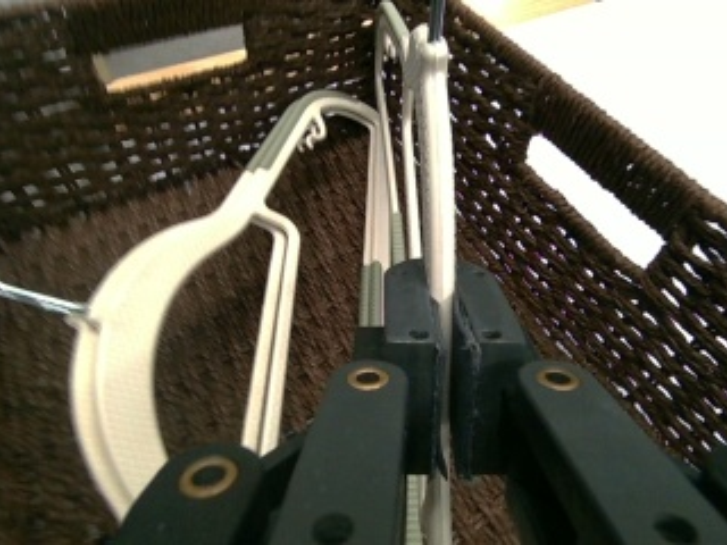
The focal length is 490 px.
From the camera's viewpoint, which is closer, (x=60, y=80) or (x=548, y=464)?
(x=548, y=464)

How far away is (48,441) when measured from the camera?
8.79 inches

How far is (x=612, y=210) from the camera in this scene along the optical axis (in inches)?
13.12

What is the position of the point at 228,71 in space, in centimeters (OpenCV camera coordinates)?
(-7.7, -11.5, 28.3)

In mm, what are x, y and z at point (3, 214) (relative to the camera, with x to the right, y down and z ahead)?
(-195, -31, 273)

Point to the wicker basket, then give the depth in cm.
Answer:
[632,191], 19.2 cm

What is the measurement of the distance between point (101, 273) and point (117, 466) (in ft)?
0.49

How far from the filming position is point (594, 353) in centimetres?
24.7

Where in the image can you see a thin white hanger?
(437,171)

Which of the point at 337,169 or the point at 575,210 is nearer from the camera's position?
the point at 575,210

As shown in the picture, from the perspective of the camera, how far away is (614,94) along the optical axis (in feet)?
1.36

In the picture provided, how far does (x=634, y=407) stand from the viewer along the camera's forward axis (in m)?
0.24

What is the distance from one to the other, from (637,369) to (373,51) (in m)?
0.24

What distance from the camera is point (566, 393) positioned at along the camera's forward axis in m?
0.07

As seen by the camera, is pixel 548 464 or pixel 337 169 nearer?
pixel 548 464

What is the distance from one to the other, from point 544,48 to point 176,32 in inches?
13.37

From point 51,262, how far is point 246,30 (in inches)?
6.55

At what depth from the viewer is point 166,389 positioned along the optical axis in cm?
24.1

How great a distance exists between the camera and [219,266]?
0.28 metres
